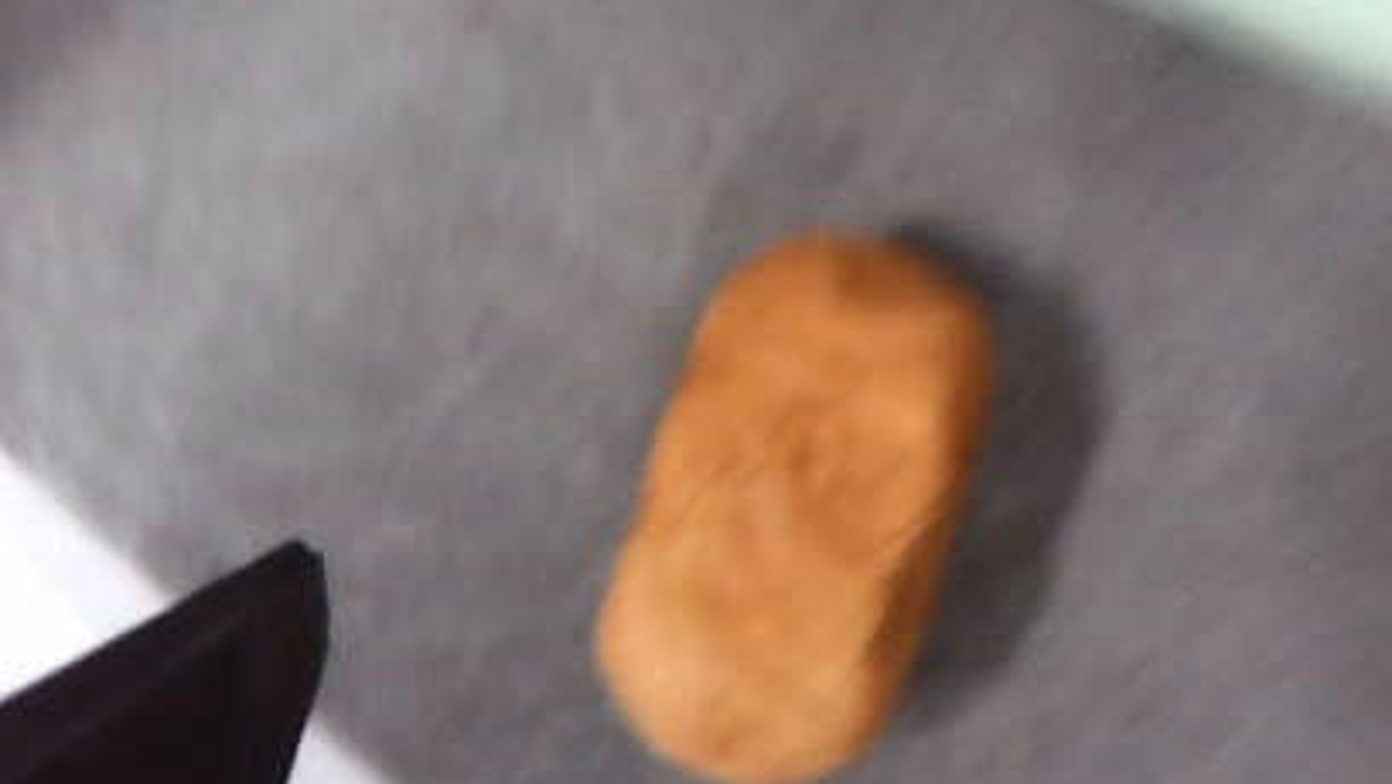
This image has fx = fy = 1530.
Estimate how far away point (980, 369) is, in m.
0.255
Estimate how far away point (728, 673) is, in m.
0.239
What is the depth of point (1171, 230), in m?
0.279
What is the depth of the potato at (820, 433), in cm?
24.9
